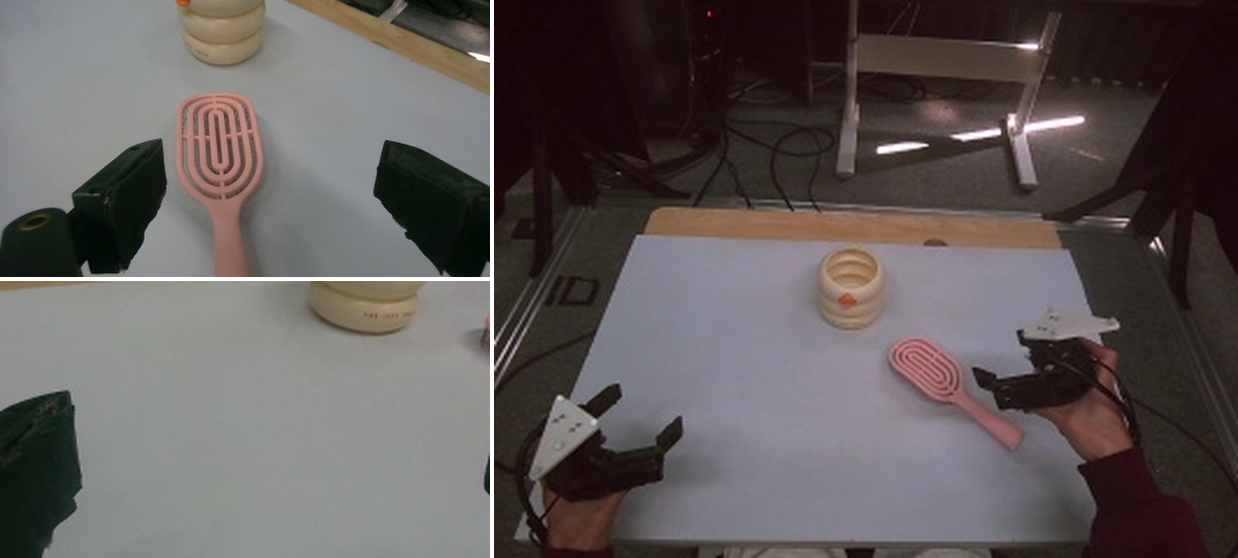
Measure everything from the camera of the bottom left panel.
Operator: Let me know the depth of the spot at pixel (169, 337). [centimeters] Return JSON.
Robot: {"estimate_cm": 34.4}
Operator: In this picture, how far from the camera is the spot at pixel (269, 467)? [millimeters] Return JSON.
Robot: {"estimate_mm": 238}
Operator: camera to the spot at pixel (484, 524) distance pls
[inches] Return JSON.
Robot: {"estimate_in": 8.6}
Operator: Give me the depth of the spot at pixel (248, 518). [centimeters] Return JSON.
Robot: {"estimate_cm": 21.1}
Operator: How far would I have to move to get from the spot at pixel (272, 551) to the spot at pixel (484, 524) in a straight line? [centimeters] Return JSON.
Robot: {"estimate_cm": 11.4}
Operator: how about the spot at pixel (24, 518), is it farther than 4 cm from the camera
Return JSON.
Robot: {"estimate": true}
